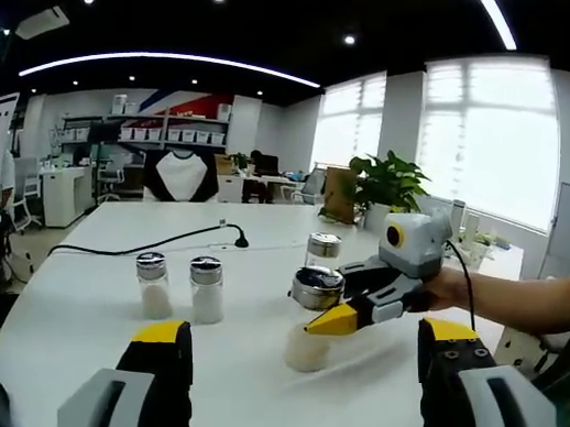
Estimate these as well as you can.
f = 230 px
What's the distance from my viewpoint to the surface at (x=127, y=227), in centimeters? The surface at (x=127, y=227) sits about 60.6 centimeters away.
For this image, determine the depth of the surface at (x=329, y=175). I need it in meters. Approximately 1.126 meters.
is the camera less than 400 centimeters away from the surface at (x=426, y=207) yes
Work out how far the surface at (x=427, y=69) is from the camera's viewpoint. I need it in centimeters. Estimated at 210.2 centimeters.
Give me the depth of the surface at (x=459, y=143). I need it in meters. Estimated at 1.860 meters.
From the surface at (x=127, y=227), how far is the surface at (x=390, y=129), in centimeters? roughly 302.3 centimeters
